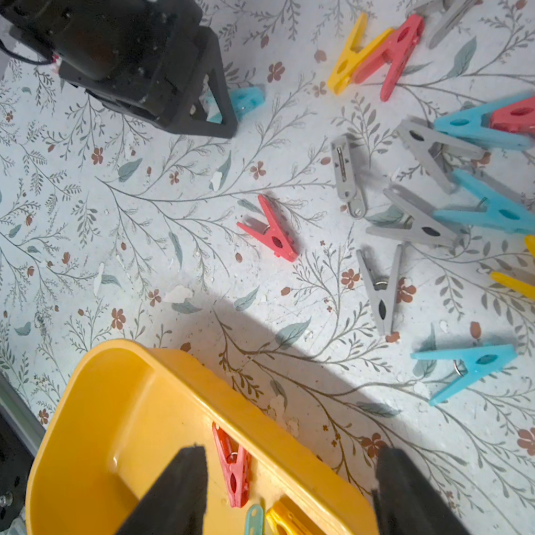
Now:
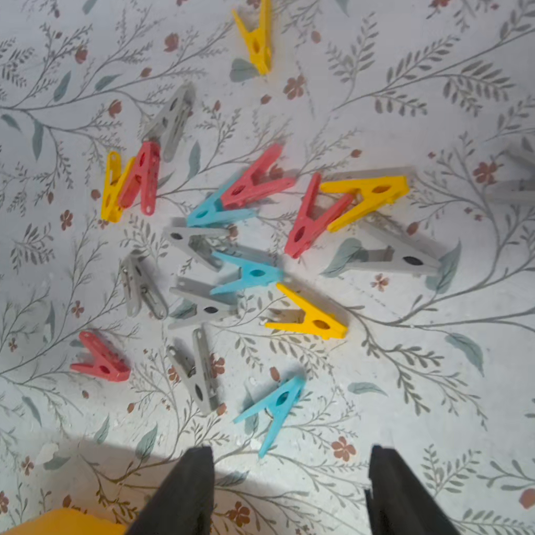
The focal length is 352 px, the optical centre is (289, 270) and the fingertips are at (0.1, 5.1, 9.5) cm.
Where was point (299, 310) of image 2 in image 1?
out of view
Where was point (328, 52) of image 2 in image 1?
out of view
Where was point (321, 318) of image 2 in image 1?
out of view
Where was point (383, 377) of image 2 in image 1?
out of view
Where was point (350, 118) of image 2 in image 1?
out of view
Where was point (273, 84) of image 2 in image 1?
out of view
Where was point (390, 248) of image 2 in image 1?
out of view
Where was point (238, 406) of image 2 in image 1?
[415, 343]
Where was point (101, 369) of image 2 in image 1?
[273, 240]
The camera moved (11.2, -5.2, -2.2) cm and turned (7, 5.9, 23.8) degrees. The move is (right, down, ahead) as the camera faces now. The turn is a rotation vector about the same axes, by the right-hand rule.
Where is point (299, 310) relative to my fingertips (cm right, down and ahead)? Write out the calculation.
In image 1: out of view, so can't triangulate
Depth by eye ≈ 24.5 cm
Right of the camera ≈ 0.7 cm
Down from the camera ≈ 2.5 cm
Offset = (right, down, depth) - fingertips = (0.7, 2.5, 24.5) - (0.1, 5.1, 9.5) = (0.6, -2.6, 15.0) cm
Would the fingertips close on that exact spot? no
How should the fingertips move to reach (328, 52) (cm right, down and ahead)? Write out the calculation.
In image 1: out of view, so can't triangulate
Depth by eye ≈ 25.3 cm
Right of the camera ≈ 2.9 cm
Down from the camera ≈ -14.7 cm
Offset = (right, down, depth) - fingertips = (2.9, -14.7, 25.3) - (0.1, 5.1, 9.5) = (2.8, -19.8, 15.8) cm
Would the fingertips close on that exact spot? no
